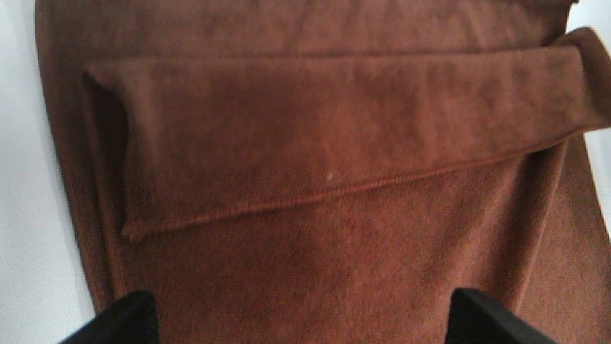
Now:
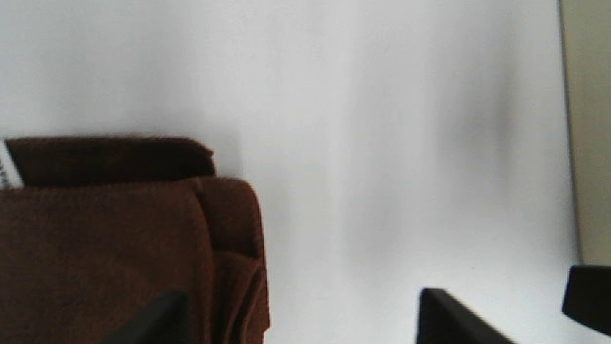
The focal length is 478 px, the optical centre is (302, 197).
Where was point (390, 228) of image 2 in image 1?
out of view
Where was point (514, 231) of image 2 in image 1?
out of view
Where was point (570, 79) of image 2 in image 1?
out of view
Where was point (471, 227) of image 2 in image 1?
out of view
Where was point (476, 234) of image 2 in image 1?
out of view
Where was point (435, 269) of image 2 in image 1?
out of view
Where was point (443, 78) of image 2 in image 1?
out of view
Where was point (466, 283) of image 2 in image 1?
out of view
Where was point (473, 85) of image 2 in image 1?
out of view
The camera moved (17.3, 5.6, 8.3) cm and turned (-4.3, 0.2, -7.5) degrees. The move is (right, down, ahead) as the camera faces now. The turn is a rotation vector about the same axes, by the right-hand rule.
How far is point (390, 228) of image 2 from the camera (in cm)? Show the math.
Same point in image 1: out of view, so can't triangulate
Depth ≈ 28.7 cm
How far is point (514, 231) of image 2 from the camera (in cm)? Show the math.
Same point in image 1: out of view, so can't triangulate
Depth ≈ 34.8 cm
